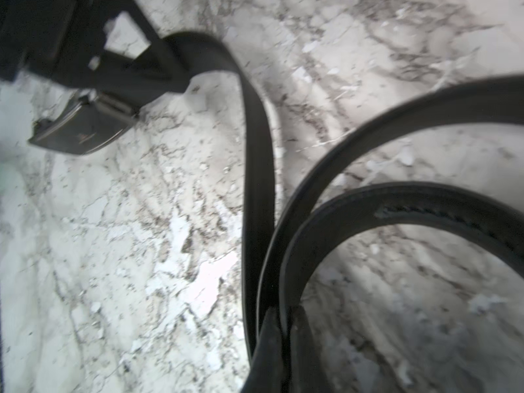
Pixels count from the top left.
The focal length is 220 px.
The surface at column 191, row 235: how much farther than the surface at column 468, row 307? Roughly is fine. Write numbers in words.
seven centimetres
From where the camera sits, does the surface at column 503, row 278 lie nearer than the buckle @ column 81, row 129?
yes
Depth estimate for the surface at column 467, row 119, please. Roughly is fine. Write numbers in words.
eleven centimetres
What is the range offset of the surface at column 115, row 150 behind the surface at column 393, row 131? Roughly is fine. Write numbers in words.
ten centimetres
